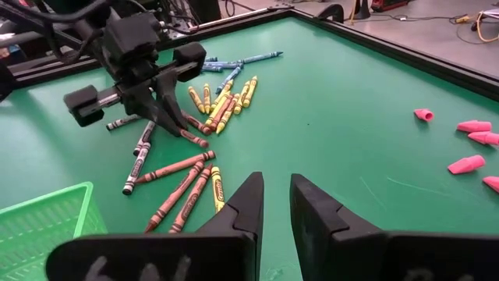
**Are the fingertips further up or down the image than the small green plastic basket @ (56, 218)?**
In the image, the fingertips appear further up.

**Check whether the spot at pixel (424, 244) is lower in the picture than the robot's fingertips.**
Yes.

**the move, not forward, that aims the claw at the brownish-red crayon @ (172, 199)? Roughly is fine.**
Shift it 91 mm left and 83 mm down.

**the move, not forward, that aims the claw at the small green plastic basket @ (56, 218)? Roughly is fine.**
Shift it 172 mm left and 73 mm down.

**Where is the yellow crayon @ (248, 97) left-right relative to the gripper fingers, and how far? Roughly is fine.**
Looks like 20 mm left.

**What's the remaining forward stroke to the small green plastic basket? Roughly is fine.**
76 mm from the fingertips.

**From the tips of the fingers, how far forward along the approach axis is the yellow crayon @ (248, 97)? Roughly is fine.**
Approximately 295 mm.

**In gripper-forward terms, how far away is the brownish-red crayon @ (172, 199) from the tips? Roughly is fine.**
The brownish-red crayon @ (172, 199): 120 mm.

